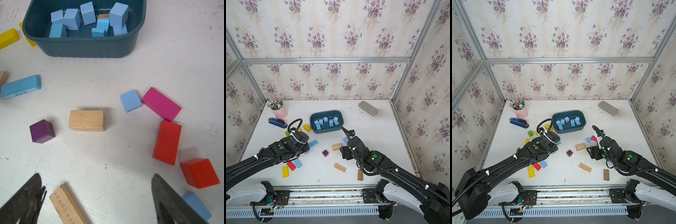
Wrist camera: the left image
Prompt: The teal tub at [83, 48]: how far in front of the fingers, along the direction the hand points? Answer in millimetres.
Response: I'd say 220 millimetres.

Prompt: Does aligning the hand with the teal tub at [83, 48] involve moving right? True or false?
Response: false

